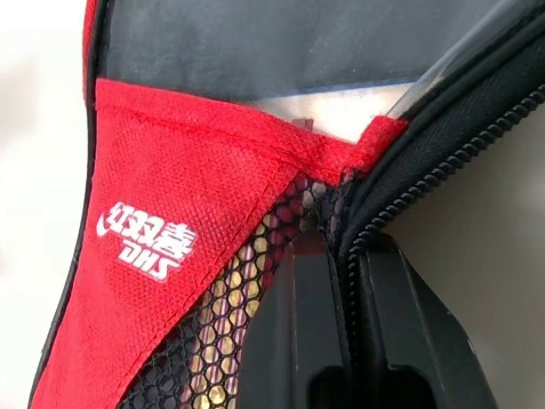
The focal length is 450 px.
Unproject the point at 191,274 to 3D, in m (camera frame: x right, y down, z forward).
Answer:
(-0.019, 0.016, 0.107)

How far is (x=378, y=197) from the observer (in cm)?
7.7

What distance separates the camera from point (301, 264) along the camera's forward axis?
7.7 cm

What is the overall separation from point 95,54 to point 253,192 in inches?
3.59

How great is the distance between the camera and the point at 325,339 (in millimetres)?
62

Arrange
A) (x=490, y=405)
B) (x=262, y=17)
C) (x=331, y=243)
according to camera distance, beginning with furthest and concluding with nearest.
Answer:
1. (x=262, y=17)
2. (x=331, y=243)
3. (x=490, y=405)

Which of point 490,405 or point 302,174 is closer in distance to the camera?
point 490,405

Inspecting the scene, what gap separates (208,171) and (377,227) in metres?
0.05

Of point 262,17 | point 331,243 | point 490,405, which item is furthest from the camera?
point 262,17

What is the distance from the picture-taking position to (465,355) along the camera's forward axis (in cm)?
6.2

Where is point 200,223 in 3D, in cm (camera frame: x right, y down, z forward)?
(-1.7, 0.5, 10.9)

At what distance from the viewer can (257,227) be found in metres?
0.10

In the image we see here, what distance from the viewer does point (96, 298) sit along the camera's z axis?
12.7 centimetres

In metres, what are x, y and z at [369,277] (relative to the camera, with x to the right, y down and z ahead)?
(0.016, 0.012, 0.072)

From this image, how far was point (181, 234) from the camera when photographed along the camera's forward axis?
0.367 ft

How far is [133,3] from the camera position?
5.90 inches

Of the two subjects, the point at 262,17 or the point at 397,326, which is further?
the point at 262,17

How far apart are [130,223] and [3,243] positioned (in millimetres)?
154

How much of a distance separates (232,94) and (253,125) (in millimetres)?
24

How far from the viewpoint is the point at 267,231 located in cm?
9.9

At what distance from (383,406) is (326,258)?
0.03m

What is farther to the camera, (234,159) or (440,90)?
(234,159)

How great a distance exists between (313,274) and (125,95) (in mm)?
89
